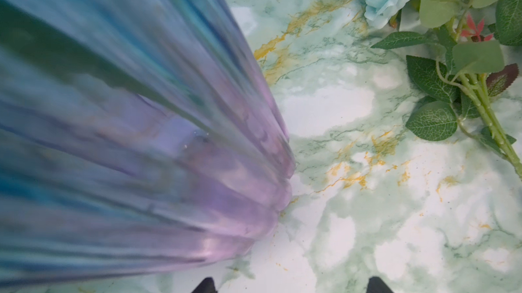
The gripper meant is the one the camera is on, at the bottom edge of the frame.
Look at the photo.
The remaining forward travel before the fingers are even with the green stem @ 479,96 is 12.5 cm.
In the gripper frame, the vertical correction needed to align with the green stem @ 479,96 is 5.2 cm up.
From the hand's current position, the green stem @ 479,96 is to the right.
